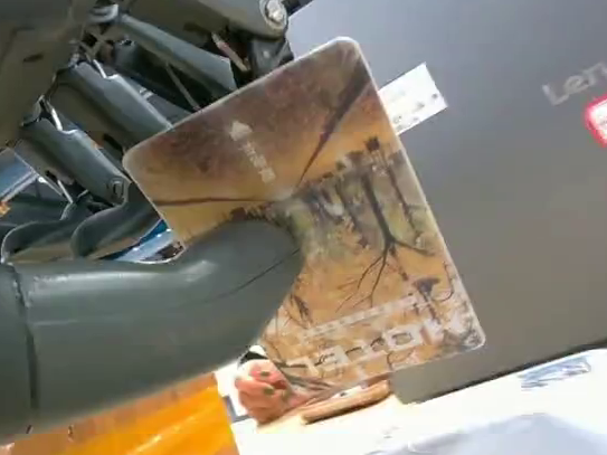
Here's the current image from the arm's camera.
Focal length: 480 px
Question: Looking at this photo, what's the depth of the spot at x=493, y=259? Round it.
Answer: 0.27m

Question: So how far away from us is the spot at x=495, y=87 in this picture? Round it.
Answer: 0.26m

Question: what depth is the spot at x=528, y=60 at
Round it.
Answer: 0.25m

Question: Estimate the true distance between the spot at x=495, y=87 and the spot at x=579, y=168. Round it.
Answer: 0.06m

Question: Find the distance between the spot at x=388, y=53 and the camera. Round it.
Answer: 0.28m

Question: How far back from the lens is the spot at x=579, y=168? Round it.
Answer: 0.25m

